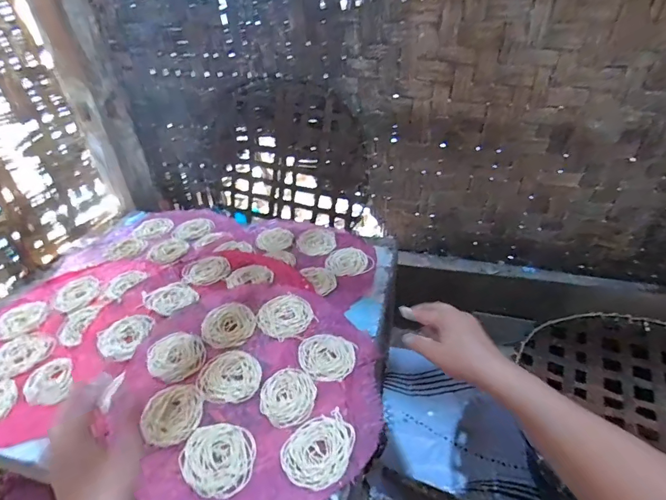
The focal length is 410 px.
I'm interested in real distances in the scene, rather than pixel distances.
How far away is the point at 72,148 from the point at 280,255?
63.0 centimetres

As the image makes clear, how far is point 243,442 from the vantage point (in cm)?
45.5

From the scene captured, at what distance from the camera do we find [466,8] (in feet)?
2.236

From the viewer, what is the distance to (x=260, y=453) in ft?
1.465

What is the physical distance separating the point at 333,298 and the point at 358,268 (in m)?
0.093

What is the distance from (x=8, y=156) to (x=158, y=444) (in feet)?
2.455

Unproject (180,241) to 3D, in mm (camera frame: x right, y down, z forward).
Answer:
(-304, -16, 796)

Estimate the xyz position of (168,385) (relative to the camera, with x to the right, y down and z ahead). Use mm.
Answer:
(-209, 172, 510)

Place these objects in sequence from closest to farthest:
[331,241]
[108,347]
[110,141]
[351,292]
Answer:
[108,347] → [351,292] → [331,241] → [110,141]

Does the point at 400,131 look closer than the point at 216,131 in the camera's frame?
Yes

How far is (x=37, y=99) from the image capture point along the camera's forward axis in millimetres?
875

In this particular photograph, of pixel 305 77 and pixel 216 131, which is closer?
pixel 305 77

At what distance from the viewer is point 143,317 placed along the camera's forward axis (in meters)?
0.617

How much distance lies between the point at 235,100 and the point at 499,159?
57.9 centimetres

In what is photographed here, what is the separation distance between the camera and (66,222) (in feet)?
3.167

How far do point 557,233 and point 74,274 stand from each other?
0.959 m

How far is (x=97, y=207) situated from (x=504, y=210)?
1.002m

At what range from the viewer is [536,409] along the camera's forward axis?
1.250 feet

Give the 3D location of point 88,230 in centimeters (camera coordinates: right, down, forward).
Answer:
(-62.4, -5.0, 101.8)

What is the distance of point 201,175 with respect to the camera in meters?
1.078

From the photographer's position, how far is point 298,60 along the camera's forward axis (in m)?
0.818

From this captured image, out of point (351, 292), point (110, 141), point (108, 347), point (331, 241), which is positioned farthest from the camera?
point (110, 141)

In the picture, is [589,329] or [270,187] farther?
[270,187]
